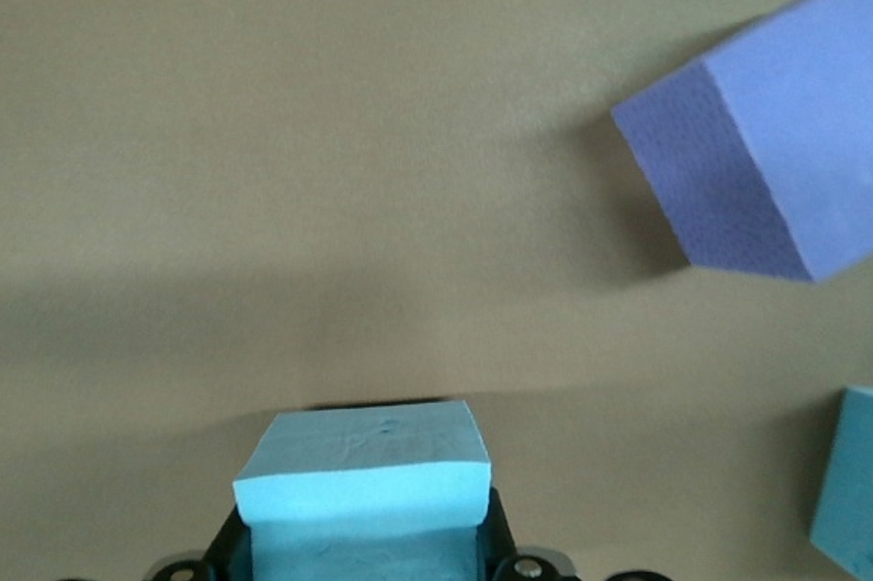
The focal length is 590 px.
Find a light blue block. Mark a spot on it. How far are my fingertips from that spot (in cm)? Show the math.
Where the fingertips would meet: at (369, 515), depth ≈ 16.4 cm
Light blue block: at (849, 533), depth ≈ 19.4 cm
Forward = object depth - fingertip depth = 19.4 - 16.4 = 3.0 cm
Right of the fingertips ≈ 15.9 cm
Down from the fingertips ≈ 1.8 cm
Distance = √(forward² + right² + down²) = √(3.0² + 15.9² + 1.8²) = 16.3 cm
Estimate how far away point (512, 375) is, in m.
0.20
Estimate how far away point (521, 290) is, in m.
0.20
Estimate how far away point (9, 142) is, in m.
0.19
